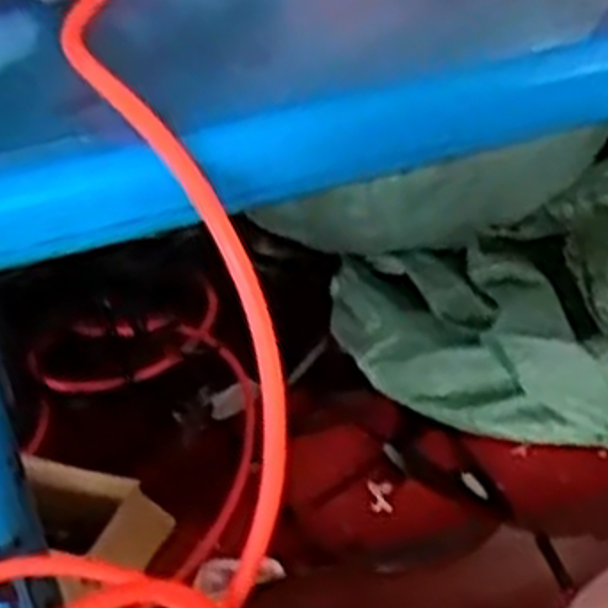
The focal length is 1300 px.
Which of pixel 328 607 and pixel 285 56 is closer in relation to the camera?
pixel 285 56

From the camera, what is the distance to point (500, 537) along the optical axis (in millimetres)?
1016

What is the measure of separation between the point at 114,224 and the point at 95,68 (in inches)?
2.74

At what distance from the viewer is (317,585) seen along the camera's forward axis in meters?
0.95

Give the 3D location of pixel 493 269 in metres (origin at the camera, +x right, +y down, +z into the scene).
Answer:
(0.161, -0.029, 1.124)

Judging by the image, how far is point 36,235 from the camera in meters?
0.49

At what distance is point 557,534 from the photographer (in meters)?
1.02

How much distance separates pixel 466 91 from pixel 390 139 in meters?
0.04

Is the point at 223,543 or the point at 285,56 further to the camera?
the point at 223,543

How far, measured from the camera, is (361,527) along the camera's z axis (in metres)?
1.03

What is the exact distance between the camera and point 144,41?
0.61 m

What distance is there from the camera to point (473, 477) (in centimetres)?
105.5

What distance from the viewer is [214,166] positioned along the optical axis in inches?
19.91

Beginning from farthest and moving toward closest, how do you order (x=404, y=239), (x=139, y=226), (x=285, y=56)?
(x=404, y=239)
(x=285, y=56)
(x=139, y=226)

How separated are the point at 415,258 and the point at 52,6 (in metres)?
0.63

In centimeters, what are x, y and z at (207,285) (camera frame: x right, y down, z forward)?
(-9.2, -1.8, 122.5)

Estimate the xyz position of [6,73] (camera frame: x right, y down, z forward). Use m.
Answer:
(-0.130, -0.101, 0.565)

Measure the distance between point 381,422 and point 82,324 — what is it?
28.7 centimetres

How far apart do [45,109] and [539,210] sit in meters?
0.69

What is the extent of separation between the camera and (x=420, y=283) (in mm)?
1199

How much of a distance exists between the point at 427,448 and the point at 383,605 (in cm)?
16.9

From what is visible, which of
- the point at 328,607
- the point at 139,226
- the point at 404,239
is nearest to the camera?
the point at 139,226

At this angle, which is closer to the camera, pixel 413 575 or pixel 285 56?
pixel 285 56
